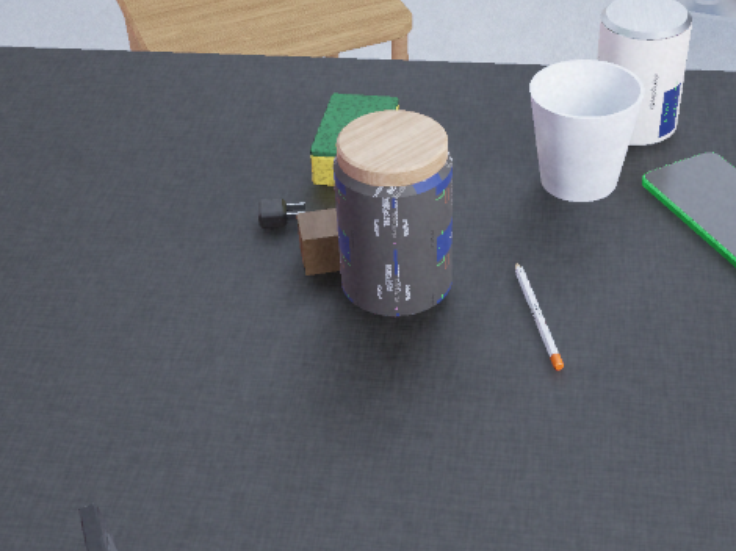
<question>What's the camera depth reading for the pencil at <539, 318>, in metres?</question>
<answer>approximately 0.896 metres</answer>
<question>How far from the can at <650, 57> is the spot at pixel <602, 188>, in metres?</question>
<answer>approximately 0.114 metres</answer>
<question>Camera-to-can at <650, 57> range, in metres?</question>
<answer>approximately 1.012 metres</answer>
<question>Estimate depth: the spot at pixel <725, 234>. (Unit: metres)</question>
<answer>approximately 0.960 metres</answer>
